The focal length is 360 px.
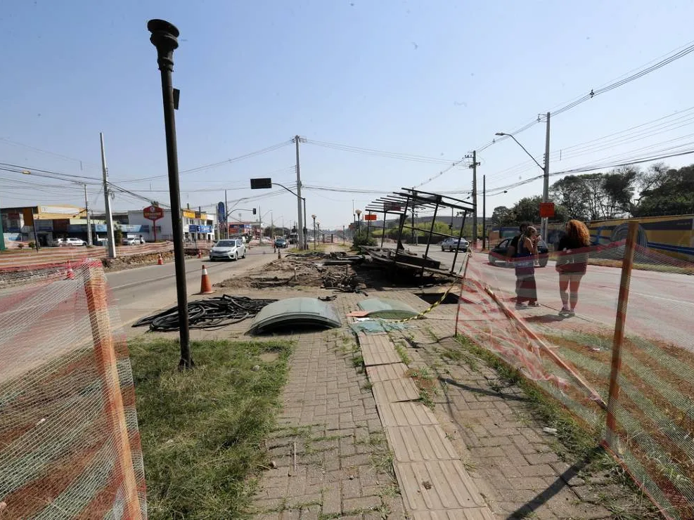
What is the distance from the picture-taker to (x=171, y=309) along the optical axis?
726 cm

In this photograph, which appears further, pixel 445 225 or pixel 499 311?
pixel 445 225

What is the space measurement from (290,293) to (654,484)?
887 centimetres

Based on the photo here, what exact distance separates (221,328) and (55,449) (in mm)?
4487

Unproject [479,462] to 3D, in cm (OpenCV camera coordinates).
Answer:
(90, 138, 242)

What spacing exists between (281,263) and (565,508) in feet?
53.3

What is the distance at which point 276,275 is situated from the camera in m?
13.8

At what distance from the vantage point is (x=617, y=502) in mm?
2007

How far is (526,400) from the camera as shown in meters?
3.23

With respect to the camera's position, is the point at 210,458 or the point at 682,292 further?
the point at 682,292

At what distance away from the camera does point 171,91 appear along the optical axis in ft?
12.9

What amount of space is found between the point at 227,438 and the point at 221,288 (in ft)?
30.9

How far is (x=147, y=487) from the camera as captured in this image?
86.2 inches

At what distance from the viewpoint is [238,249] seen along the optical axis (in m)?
27.4

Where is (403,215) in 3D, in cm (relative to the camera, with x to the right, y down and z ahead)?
(222, -172, 1377)

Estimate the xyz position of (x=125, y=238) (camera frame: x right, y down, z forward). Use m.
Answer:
(-32.11, -3.08, 52.26)

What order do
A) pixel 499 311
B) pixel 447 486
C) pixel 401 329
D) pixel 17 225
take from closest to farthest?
pixel 447 486 < pixel 499 311 < pixel 401 329 < pixel 17 225

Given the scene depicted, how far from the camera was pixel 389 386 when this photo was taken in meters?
3.58

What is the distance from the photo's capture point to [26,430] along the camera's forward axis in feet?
7.41

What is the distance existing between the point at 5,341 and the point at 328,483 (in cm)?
252

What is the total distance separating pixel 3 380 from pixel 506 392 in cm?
417

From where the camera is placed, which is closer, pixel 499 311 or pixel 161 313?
pixel 499 311

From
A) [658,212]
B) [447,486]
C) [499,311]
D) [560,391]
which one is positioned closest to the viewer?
[447,486]
